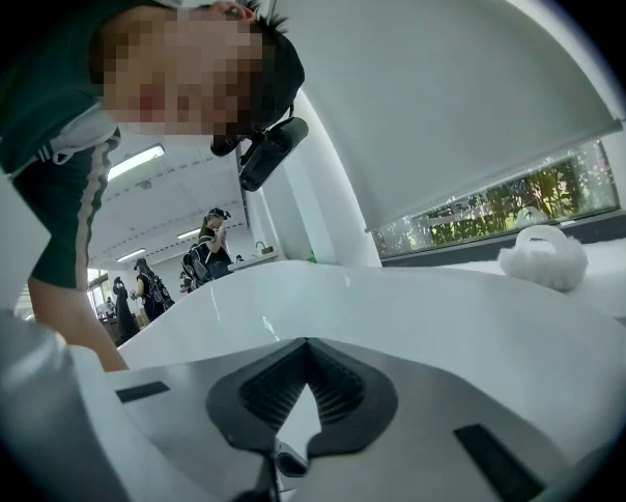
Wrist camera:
Taking depth into account, the point at (358,172) and the point at (201,159) are 2.769 m apart.
Relative to the camera, the point at (415,146) sits at a depth of 0.357 m.
By my estimate, the point at (201,159) is 2.061 m from the camera.
Comparing the point at (343,263) with the point at (405,198), the nearer to the camera is the point at (405,198).
